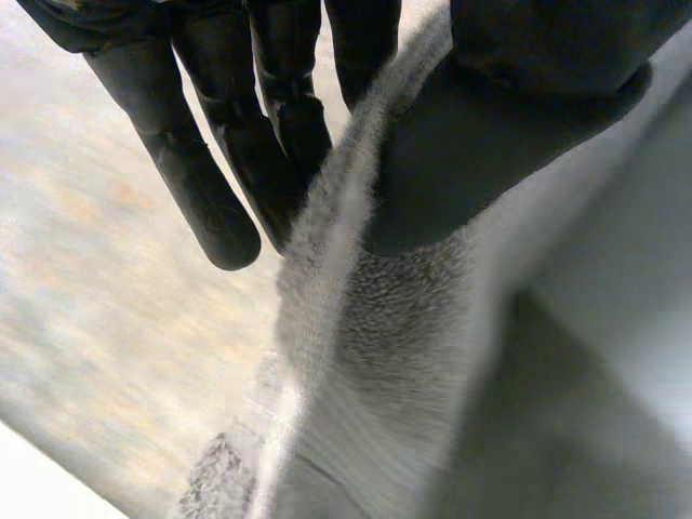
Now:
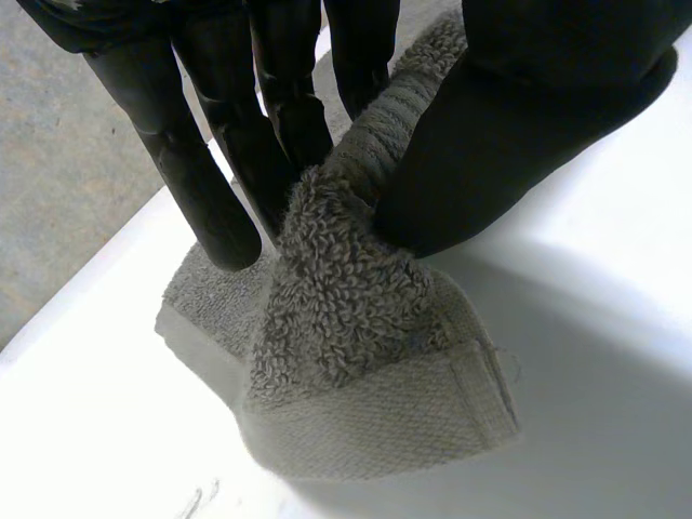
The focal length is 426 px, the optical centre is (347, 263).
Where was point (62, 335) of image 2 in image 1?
out of view
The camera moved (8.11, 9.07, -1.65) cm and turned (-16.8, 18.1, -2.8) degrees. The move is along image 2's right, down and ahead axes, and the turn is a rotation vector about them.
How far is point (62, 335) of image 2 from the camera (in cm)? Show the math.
Same point in image 1: out of view, so can't triangulate
Estimated depth ≈ 47.1 cm
